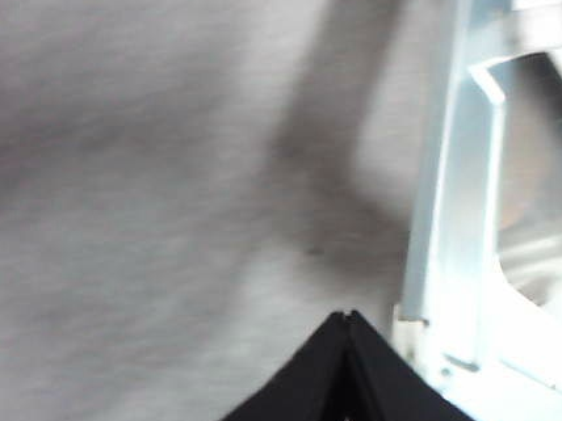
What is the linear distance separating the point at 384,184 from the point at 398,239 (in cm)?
2.3

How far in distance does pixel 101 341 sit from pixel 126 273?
0.058ft

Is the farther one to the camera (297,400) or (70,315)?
(70,315)

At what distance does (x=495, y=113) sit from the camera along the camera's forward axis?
0.171 metres

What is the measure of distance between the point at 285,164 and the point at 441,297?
0.069 meters

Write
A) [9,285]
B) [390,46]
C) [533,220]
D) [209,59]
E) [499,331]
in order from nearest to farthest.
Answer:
[9,285] < [209,59] < [499,331] < [390,46] < [533,220]

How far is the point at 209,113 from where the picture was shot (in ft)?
0.565

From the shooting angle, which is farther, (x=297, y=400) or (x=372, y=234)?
(x=372, y=234)

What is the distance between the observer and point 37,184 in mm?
143

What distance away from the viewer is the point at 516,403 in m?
0.216

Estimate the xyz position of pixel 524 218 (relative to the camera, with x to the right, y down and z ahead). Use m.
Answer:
(0.129, 0.004, 0.305)

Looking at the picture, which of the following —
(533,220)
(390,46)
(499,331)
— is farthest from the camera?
(533,220)

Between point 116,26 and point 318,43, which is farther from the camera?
point 318,43

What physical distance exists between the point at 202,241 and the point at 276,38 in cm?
6.8

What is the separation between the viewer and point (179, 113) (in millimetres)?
166

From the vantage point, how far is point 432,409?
85 millimetres

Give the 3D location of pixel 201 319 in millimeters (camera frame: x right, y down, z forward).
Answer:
(-22, 31, 172)

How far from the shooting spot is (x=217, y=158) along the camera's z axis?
174 millimetres

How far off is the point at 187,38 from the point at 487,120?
0.088m

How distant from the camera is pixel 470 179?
0.159 meters

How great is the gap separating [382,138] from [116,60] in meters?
0.104

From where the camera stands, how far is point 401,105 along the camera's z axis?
229 millimetres

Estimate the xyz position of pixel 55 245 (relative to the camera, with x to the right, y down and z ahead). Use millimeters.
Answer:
(-52, 8, 146)
